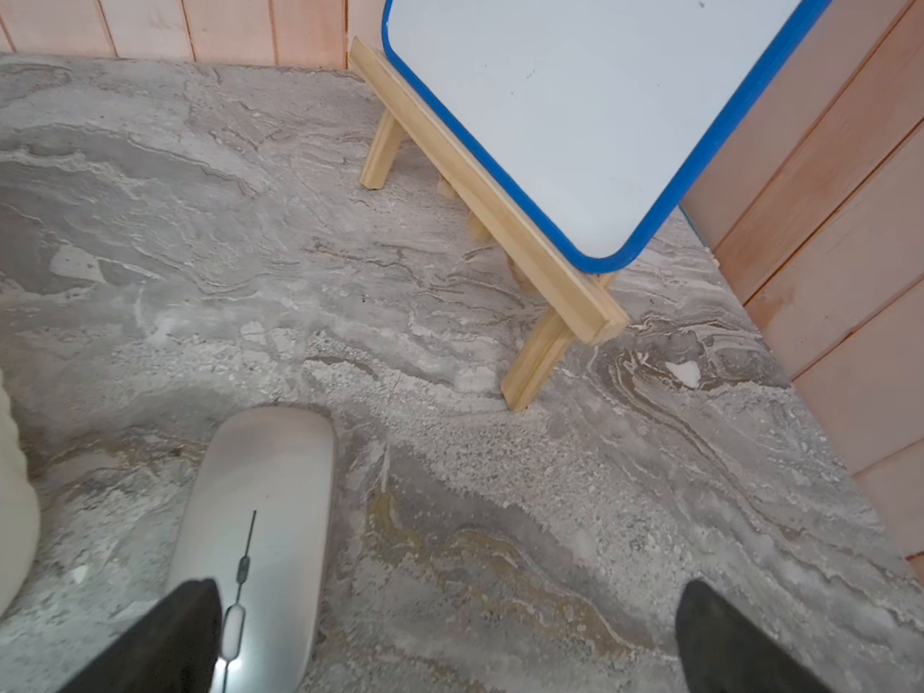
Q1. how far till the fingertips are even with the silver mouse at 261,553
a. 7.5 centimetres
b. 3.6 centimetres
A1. a.

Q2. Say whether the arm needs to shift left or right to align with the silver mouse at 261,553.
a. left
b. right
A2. a.

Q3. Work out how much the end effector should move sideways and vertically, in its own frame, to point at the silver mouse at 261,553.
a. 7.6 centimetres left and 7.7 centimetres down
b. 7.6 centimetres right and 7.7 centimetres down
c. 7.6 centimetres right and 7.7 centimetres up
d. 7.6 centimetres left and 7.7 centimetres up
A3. a.

